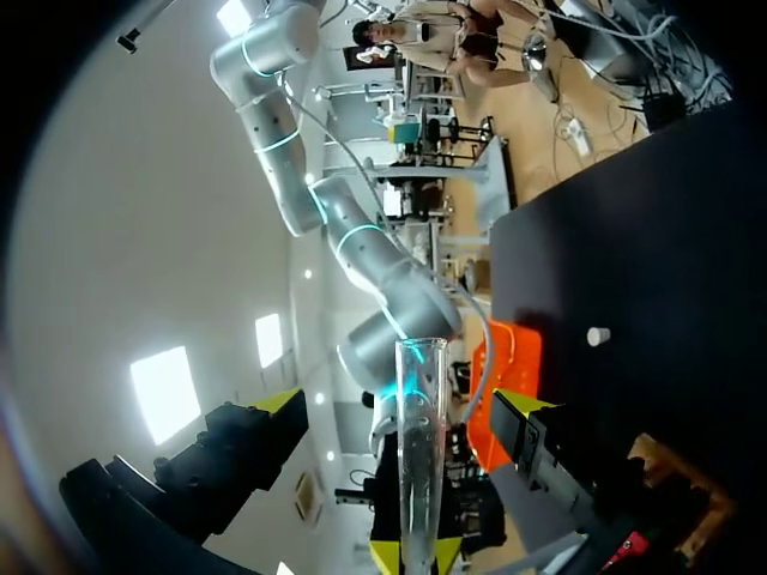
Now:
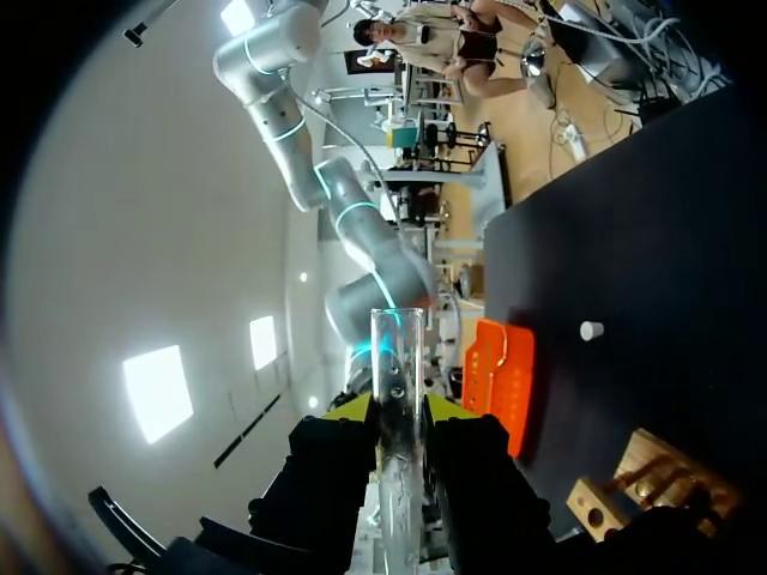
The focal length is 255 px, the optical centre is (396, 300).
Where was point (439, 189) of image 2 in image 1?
[442, 184]
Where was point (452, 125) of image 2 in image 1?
[454, 120]
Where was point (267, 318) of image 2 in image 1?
[273, 315]
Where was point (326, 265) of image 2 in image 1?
[330, 263]
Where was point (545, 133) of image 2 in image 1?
[549, 127]
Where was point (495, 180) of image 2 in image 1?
[499, 174]
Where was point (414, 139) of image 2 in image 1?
[416, 134]
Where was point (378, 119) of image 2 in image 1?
[379, 114]
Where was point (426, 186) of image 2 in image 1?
[429, 181]
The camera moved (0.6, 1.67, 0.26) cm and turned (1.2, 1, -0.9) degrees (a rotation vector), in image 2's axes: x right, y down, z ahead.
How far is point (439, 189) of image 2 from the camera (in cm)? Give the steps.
Match in image 1: (442, 184)
Lens distortion: too large to triangulate
Depth by eye ~ 449.2 cm
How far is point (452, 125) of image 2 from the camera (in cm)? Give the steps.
Match in image 1: (454, 120)
Lens distortion: too large to triangulate
Depth by eye ~ 213.7 cm
